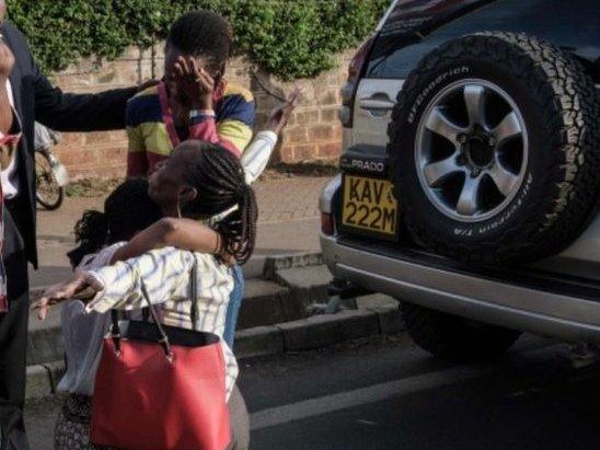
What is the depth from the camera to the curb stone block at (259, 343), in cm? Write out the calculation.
Edges: (235, 347), (284, 341)
Physical size across the line of sight ≈ 25.3 cm
Apparent size = √((284 - 235)² + (347 - 341)²) = 49 px
Focal length ≈ 1200 px
Depth = focal length × physical size / apparent size = 1200 × 25.3 / 49 = 619.6 cm
